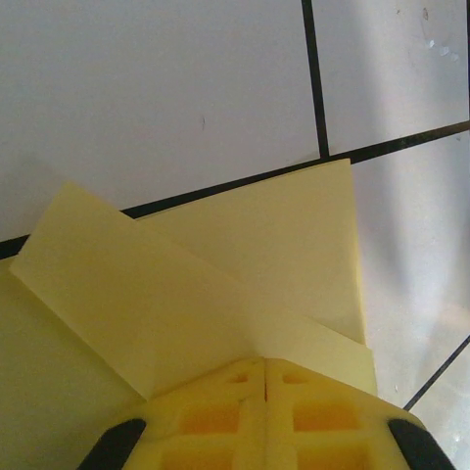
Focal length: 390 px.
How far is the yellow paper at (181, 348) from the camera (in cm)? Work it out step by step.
Actual size ≈ 2.7 cm
Edges: (157, 393), (223, 273)
Size in the image = √((223 − 157)² + (393 − 273)²) = 137 px
Depth = focal length × actual size ÷ size in the image = 390 × 2.7 ÷ 137 = 7.7 cm
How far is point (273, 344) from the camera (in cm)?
9.5
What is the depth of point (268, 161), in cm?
9.2
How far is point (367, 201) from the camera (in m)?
0.120
